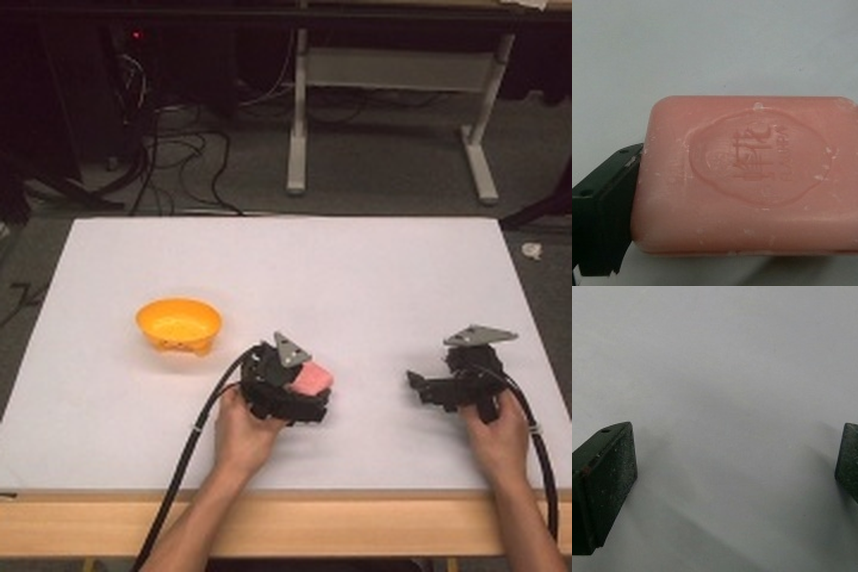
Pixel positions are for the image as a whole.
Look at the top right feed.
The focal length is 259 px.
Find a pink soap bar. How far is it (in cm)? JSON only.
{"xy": [761, 175], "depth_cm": 7.4}
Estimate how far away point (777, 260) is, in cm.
9.7
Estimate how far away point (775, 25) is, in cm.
16.1
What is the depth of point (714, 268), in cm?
9.6
